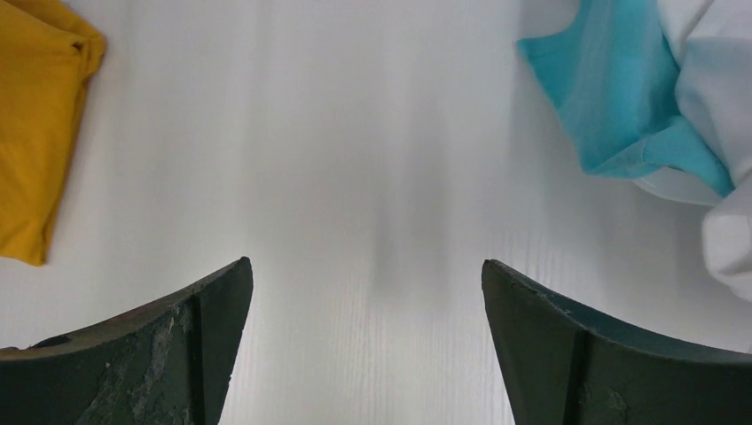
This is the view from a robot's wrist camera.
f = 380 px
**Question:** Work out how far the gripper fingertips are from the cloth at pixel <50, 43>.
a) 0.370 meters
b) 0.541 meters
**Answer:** a

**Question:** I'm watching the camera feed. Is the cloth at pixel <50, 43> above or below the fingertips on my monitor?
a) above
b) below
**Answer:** a

